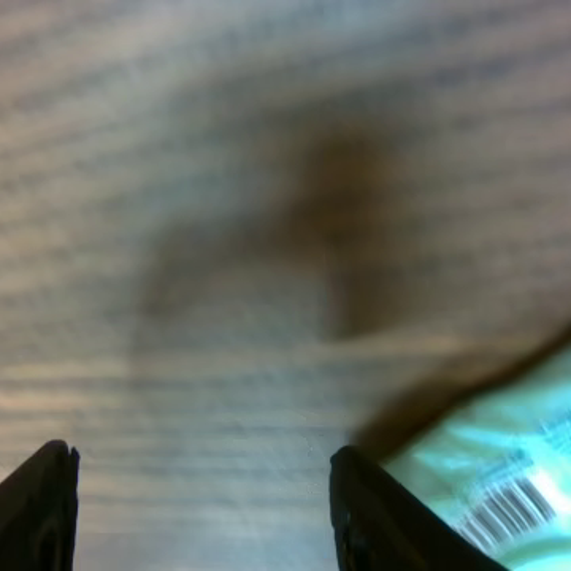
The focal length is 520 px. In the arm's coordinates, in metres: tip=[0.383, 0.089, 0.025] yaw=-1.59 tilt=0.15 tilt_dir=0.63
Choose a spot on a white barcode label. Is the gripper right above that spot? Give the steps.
White barcode label: pixel (513, 509)
Going straight down, the gripper lands at: (229, 386)
Error right in the image ≈ 0.070 m
Error up in the image ≈ -0.028 m
Image right, in the arm's axes = (cos(yaw), sin(yaw)) = (cos(-1.59), sin(-1.59)) = (-0.019, -1.000)
Image up, in the arm's axes = (-sin(yaw), cos(yaw)) = (1.000, -0.019)
Move = error right · image right + error up · image up = 0.070 · (-0.019, -1.000) + (-0.028) · (1.000, -0.019) = (-0.029, -0.069) m
Goal = tip + move = (0.383, 0.089) + (-0.029, -0.069) = (0.354, 0.020) m
Length of the move = √((-0.029)² + (-0.069)²) = 0.075 m
Lined up (within 0.02 m)? 0.075 ≥ 0.02, so no
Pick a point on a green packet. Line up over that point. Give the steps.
Green packet: pixel (568, 470)
Going straight down, the gripper lands at: (229, 386)
Error right in the image ≈ 0.079 m
Error up in the image ≈ -0.015 m
Image right, in the arm's axes = (cos(yaw), sin(yaw)) = (cos(-1.59), sin(-1.59)) = (-0.019, -1.000)
Image up, in the arm's axes = (-sin(yaw), cos(yaw)) = (1.000, -0.019)
Move = error right · image right + error up · image up = 0.079 · (-0.019, -1.000) + (-0.015) · (1.000, -0.019) = (-0.017, -0.079) m
Goal = tip + move = (0.383, 0.089) + (-0.017, -0.079) = (0.366, 0.010) m
Length of the move = √((-0.017)² + (-0.079)²) = 0.081 m
Already lined up (within 0.02 m)? 0.081 ≥ 0.02, so no
